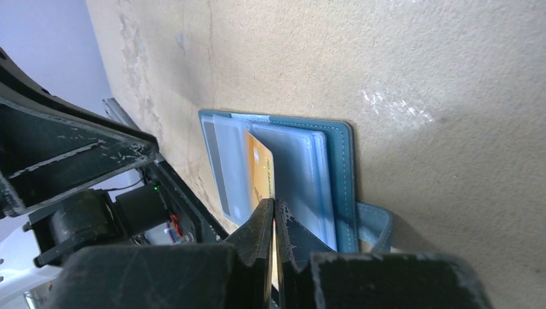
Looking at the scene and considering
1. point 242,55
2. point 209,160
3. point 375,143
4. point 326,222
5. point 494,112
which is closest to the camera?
point 494,112

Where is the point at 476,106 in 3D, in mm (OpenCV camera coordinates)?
(64, -15, 85)

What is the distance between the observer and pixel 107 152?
18.6 centimetres

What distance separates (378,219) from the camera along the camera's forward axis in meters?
0.127

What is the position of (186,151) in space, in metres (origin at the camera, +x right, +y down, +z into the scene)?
(-0.095, -0.003, 0.311)

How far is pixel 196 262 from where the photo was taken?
1.27 inches

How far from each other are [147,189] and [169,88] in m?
0.174

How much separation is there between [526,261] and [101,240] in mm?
380

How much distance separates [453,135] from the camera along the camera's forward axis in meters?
0.093

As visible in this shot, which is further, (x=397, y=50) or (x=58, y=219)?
(x=58, y=219)

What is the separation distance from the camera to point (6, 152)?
6.48 inches

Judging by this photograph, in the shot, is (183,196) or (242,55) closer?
(242,55)

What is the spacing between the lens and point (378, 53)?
105 mm

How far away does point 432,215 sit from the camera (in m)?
0.109

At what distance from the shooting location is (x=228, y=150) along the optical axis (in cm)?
21.5

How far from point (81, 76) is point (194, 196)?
1.191ft

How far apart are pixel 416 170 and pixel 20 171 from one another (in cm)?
21.5

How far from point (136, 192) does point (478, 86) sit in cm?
40.4

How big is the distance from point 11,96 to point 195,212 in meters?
0.227

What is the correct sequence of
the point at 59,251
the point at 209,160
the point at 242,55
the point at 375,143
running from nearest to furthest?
the point at 375,143 → the point at 242,55 → the point at 209,160 → the point at 59,251

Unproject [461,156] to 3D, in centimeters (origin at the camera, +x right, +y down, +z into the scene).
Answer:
(6.4, 0.1, 9.3)

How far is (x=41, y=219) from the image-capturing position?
0.325m
